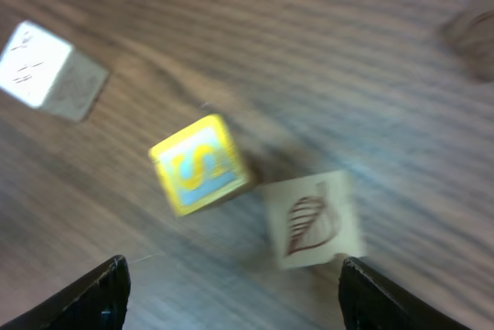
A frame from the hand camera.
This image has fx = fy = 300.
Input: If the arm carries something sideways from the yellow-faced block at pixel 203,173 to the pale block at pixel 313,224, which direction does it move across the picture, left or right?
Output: right
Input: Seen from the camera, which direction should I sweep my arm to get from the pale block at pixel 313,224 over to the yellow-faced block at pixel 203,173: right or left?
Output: left
